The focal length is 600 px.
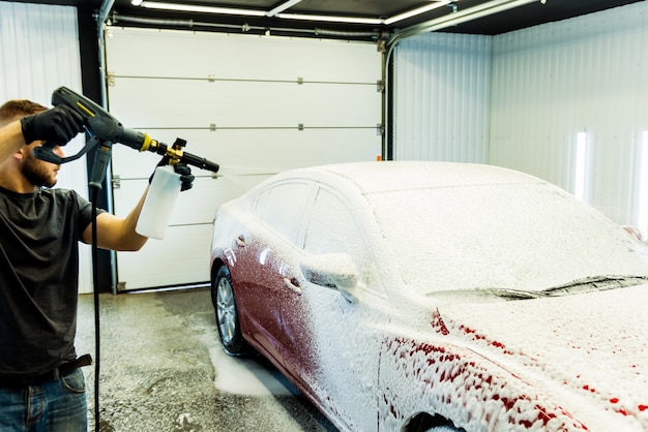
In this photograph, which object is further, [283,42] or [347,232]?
[283,42]

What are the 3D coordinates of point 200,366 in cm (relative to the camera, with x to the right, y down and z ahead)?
(-95, 116, 460)

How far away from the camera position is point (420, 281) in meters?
2.61

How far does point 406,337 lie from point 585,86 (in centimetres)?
595

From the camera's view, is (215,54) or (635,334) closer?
(635,334)

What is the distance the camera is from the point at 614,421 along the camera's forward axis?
165 cm

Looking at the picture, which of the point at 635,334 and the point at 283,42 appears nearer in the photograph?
the point at 635,334

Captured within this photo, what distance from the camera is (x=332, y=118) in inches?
315

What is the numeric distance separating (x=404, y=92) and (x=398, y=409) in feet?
21.7

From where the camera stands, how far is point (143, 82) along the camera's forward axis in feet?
22.7

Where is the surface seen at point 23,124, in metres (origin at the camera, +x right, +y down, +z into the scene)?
(-0.95, -0.29, 1.89)

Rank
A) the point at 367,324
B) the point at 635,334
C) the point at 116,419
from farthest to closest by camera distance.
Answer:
the point at 116,419 → the point at 367,324 → the point at 635,334

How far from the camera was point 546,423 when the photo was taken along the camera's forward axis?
170 centimetres

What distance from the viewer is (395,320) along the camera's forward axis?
8.21 feet

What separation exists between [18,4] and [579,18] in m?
6.42

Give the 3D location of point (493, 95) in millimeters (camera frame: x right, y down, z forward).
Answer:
(2494, -1777, 8836)

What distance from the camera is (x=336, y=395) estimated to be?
294 cm

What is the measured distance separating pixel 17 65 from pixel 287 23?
3179 mm

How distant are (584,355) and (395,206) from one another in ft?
4.28

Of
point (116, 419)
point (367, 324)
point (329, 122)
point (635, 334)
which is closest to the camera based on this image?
point (635, 334)

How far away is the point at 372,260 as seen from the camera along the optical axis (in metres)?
2.79

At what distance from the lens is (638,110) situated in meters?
6.58

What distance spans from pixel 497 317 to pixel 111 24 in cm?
596
